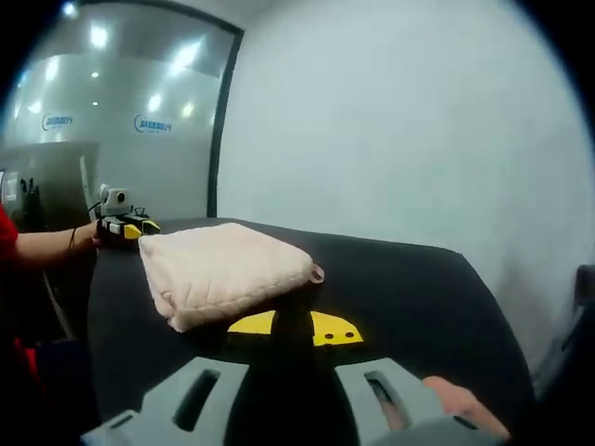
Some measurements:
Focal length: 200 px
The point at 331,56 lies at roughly 63.3 cm from the camera.
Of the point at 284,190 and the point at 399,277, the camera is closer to the point at 399,277.
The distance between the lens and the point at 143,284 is 18.5 cm.
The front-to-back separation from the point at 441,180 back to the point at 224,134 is 61.3 cm.
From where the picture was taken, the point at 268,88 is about 86.2 cm away.
